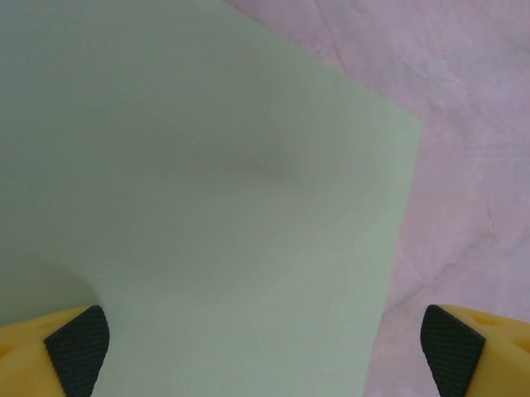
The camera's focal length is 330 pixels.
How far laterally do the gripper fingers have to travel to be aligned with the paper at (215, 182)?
left: 1.6 centimeters
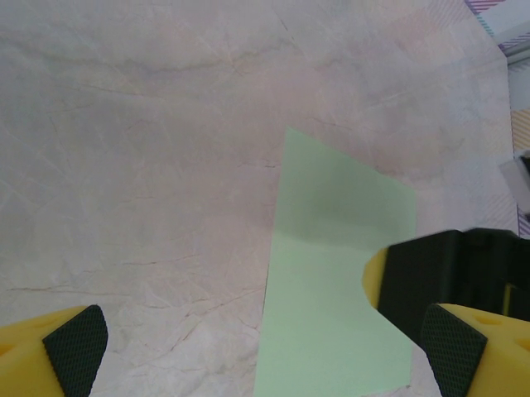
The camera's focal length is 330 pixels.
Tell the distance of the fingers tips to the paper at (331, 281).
17.6 centimeters
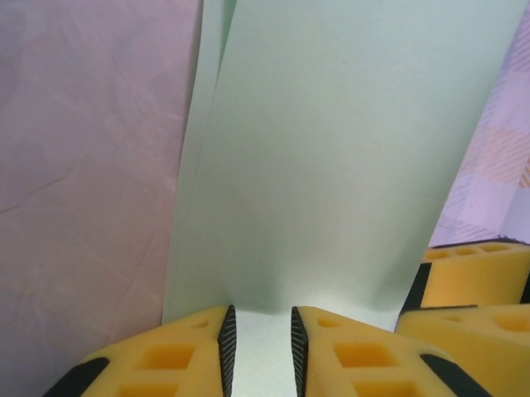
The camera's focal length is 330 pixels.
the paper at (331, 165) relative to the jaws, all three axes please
right: 2.0 centimeters, up: 4.0 centimeters, forward: 2.0 centimeters
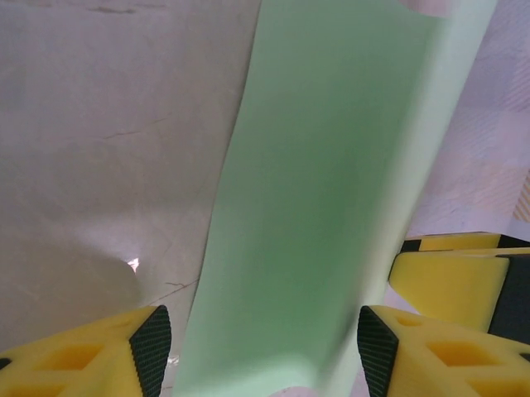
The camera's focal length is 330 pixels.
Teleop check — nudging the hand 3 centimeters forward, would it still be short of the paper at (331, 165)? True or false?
true
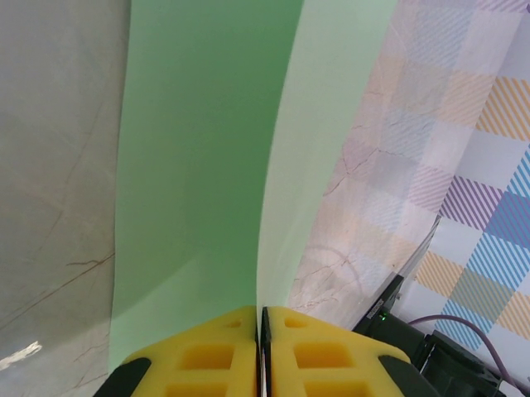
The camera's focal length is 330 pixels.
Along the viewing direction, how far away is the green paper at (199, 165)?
9.0 centimeters
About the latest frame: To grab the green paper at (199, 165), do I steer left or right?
left
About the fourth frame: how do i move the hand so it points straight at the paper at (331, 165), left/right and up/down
right: 2.9 centimeters, up: 2.5 centimeters
